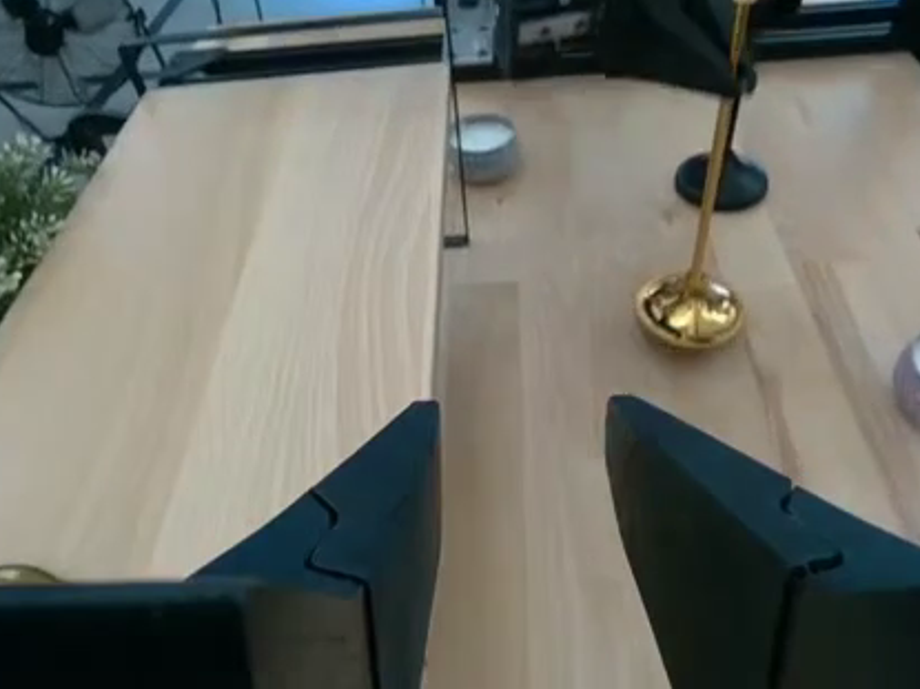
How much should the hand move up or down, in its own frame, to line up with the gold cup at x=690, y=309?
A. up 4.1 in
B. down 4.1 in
B
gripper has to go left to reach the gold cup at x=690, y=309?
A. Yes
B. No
B
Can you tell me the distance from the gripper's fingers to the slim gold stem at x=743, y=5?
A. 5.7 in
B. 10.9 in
B
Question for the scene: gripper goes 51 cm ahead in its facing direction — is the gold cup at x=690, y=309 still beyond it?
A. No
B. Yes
A
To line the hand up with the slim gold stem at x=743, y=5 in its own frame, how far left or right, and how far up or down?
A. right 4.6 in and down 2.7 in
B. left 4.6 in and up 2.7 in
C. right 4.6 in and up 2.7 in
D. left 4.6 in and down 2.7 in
C
